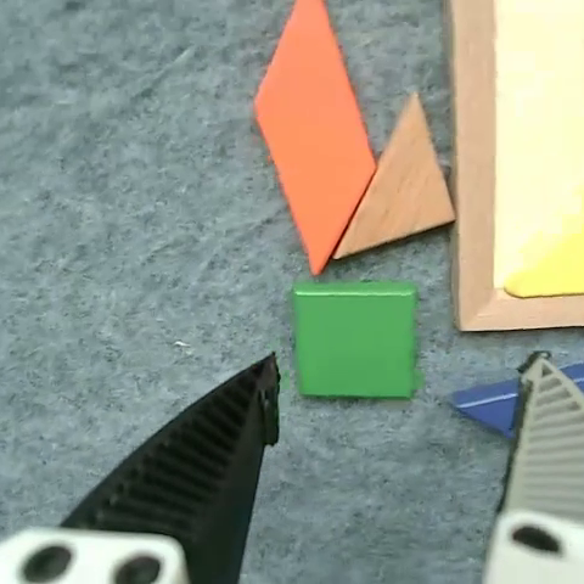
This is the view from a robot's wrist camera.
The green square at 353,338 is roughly 35 millimetres across.
